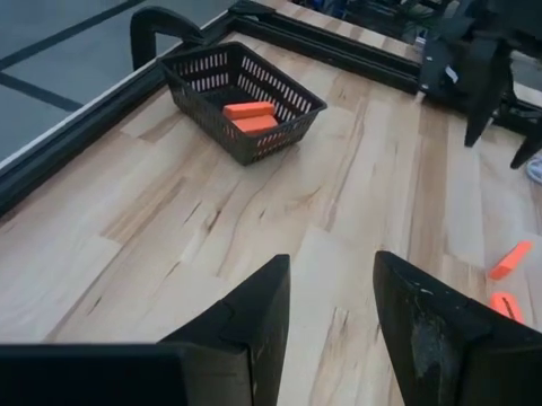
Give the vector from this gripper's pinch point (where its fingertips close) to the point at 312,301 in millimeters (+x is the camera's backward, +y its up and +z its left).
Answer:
(-184, -59, -14)

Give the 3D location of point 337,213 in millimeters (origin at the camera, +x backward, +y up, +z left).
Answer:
(-360, -11, -66)

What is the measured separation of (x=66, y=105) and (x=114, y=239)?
5.680ft

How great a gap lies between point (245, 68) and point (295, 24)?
20.8 cm

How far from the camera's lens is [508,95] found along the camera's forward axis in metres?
0.534

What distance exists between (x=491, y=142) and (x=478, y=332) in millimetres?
529

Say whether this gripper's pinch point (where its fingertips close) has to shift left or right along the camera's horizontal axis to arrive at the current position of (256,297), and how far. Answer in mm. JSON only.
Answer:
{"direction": "left", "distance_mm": 23}

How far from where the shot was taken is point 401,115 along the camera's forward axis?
50.2 cm

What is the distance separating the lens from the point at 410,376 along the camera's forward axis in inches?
3.05

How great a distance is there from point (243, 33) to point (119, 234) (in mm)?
416

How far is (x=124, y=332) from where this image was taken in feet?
0.849

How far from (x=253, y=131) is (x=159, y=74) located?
14.1 centimetres

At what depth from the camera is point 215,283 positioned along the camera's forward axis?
0.292 meters

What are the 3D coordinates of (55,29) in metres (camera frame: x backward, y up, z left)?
(-2.189, 0.988, 1.219)

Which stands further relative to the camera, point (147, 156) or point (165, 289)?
point (147, 156)

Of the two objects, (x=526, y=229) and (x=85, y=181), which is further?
(x=526, y=229)

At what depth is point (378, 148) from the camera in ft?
1.454

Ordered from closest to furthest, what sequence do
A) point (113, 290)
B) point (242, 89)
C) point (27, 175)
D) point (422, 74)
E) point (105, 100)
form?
point (113, 290), point (27, 175), point (105, 100), point (242, 89), point (422, 74)

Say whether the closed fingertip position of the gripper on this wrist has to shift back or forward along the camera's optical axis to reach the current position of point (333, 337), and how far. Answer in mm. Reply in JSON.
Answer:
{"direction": "forward", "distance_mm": 166}

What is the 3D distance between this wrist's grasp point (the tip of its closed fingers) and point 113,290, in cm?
22.1

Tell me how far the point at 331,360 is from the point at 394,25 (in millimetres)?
2811

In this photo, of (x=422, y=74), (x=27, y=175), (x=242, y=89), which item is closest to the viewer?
(x=27, y=175)

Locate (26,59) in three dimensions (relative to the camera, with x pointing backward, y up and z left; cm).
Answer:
(-195.1, 72.7, 122.8)

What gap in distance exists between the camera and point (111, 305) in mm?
270

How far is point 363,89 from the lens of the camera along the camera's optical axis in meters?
0.534

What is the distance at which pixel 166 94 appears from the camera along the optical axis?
449 mm
